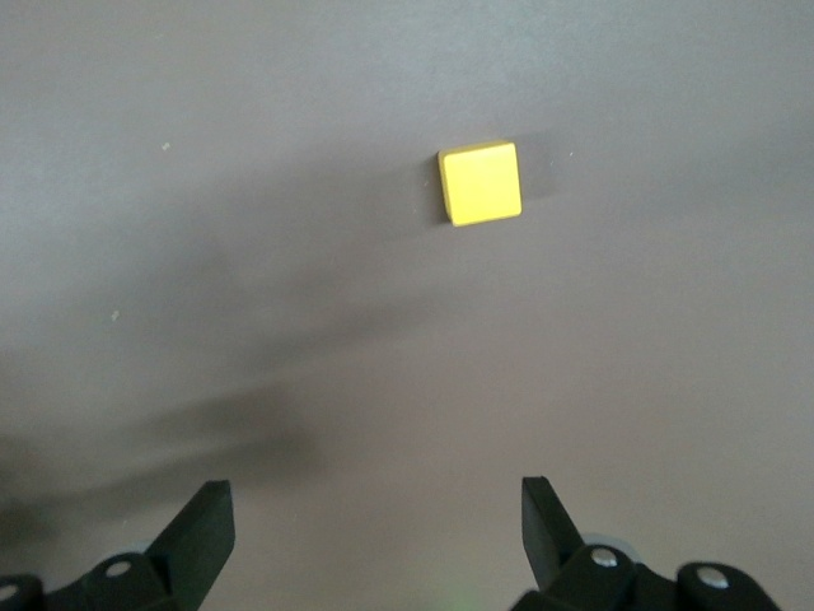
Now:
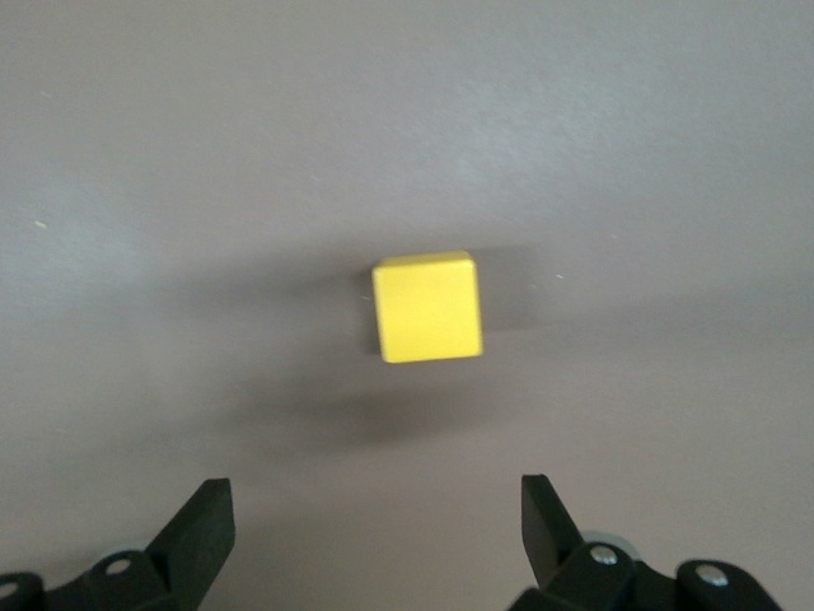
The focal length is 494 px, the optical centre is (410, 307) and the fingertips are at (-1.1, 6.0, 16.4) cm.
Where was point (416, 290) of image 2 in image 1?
[474, 170]
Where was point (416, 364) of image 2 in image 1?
[472, 227]
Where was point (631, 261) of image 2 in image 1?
[625, 137]
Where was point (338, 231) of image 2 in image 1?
[402, 130]
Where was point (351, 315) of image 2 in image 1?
[415, 196]
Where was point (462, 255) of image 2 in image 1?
[504, 141]
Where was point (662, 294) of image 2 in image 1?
[649, 162]
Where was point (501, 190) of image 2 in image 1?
[526, 88]
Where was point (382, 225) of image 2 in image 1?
[436, 123]
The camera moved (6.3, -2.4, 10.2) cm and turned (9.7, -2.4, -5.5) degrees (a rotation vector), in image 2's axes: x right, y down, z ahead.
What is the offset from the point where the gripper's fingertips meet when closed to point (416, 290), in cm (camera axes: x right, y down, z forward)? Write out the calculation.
In image 1: (474, 170)
Lens distortion: small
With the camera's turn undone = (474, 170) rotated by (-9.7, 2.4, 5.5) degrees = (502, 264)
Disparity in x = 502 - 416 = 86 px
Pixels from centre = 502 - 410 = 92 px
Depth = (focal length * move right - pixels from centre * move ahead) / disparity = (494 * 6.3 - 92 * 10.2) / 86 = (3112.2 - 938.4) / 86 = 2173.8 / 86 = 25.3 cm
Right of the camera = (x - centre x) * depth / focal length = (416 - 410) * 25.3 / 494 = 0.3 cm
Down from the camera = (y - centre y) * depth / focal length = (290 - 307) * 25.3 / 494 = -0.9 cm
From the fingertips = (right, down, depth) - fingertips = (0.3, -0.9, 25.3) - (-1.1, 6.0, 16.4) = (1.4, -6.9, 8.9) cm
Would closing now pinch that exact spot? no
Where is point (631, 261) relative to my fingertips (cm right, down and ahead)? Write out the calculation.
In image 1: (625, 137)
Lens distortion: small, but the point shifts too little to triangulate reliably
Depth ~ 28.8 cm
Right of the camera = (x - centre x) * depth / focal length = (631 - 410) * 28.8 / 494 = 12.9 cm
Down from the camera = (y - centre y) * depth / focal length = (261 - 307) * 28.8 / 494 = -2.7 cm
From the fingertips = (right, down, depth) - fingertips = (12.9, -2.7, 28.8) - (-1.1, 6.0, 16.4) = (14.0, -8.7, 12.4) cm
Would closing now pinch that exact spot? no
